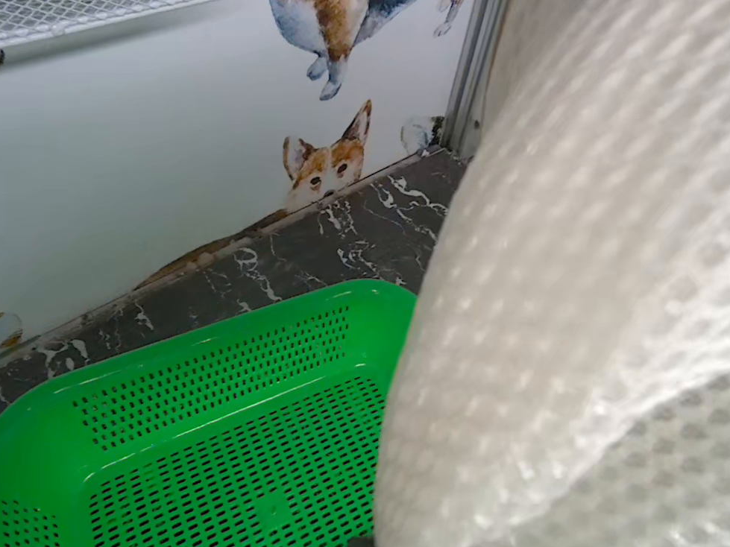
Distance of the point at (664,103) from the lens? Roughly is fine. 0.06 m
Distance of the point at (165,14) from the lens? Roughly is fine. 0.44 m
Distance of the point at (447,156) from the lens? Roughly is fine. 0.80 m
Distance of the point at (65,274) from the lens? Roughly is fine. 0.52 m
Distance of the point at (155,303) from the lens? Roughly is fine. 0.57 m
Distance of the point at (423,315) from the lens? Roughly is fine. 0.08 m
